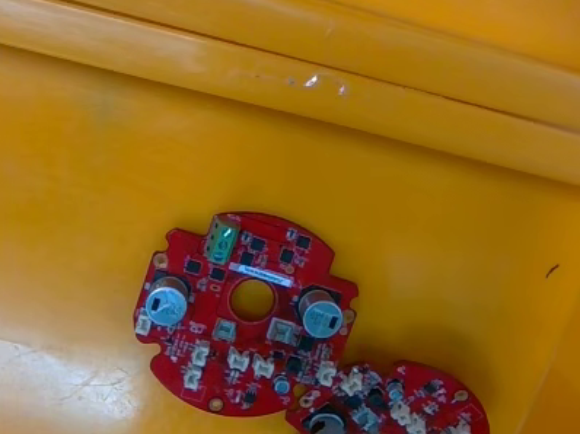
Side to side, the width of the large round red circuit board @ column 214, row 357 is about 91 millimetres.
